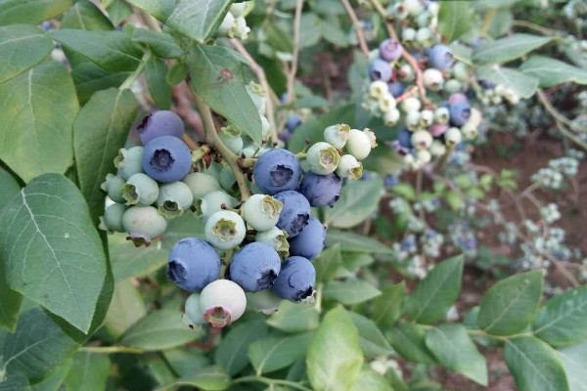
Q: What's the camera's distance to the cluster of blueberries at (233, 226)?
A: 0.260 metres
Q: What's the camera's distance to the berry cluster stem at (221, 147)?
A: 0.288 metres
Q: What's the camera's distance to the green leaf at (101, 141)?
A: 0.297 metres
